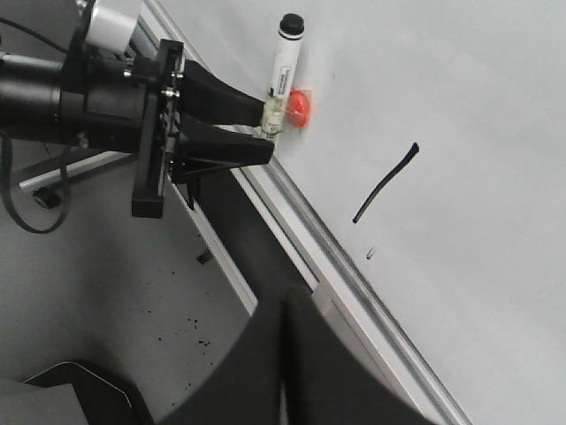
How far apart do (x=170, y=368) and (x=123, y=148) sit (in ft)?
3.00

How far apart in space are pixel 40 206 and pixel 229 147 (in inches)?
45.75

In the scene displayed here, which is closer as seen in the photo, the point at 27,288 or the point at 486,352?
the point at 486,352

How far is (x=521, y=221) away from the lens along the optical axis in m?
0.20

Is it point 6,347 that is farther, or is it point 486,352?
point 6,347

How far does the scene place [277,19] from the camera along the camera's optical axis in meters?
0.29

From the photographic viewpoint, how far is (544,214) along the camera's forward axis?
0.605 feet

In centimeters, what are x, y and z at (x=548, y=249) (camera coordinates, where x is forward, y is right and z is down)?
(19.0, 11.4, 2.0)

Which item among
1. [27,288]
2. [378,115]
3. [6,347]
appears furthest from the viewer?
[27,288]

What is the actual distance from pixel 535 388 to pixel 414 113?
158 millimetres

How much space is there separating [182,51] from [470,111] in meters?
0.21

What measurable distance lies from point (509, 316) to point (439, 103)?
11.6 centimetres

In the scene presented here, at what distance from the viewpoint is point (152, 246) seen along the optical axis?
123.1cm

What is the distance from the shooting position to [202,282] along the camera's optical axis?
1197 mm

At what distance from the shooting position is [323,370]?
0.07 metres

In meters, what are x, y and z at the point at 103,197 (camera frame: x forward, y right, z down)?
(1.287, -0.542, -0.016)

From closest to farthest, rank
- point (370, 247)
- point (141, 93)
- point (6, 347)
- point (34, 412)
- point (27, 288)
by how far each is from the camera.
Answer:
point (141, 93) → point (370, 247) → point (34, 412) → point (6, 347) → point (27, 288)

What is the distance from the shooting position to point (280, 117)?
30.8 centimetres

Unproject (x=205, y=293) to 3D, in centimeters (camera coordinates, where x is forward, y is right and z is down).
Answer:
(118.3, -22.1, 24.6)

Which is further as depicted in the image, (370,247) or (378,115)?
(370,247)

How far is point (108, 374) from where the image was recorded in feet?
3.35

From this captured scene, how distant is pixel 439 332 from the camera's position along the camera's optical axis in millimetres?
284

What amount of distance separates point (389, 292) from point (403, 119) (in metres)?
0.14
